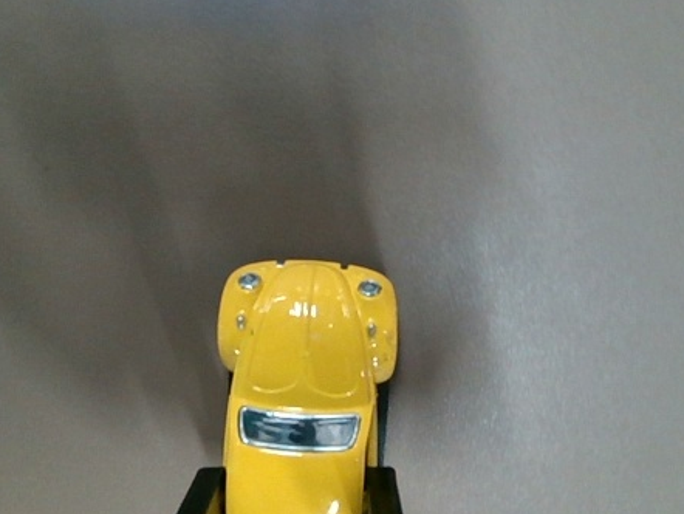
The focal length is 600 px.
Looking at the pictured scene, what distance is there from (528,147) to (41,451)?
162 mm

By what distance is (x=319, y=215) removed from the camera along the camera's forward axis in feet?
0.519

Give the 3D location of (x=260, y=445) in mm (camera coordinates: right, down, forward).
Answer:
(-19, 44, 137)

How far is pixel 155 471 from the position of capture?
6.76 inches

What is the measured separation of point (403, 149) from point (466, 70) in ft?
0.081

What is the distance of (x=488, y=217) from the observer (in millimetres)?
155

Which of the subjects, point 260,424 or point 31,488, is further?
point 31,488

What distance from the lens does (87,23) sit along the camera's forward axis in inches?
6.03

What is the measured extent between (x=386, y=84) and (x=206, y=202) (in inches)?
2.19

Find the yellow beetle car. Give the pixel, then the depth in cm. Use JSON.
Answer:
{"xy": [299, 431], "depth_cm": 13.6}

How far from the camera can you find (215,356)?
166 mm

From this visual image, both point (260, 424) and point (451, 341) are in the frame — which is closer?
point (260, 424)

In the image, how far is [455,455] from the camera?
16.6cm

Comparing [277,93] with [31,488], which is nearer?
[277,93]

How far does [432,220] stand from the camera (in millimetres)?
156

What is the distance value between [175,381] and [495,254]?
9.5 cm

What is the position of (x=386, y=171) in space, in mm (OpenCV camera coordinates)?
(11, -22, 155)

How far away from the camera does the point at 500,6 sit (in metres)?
0.147
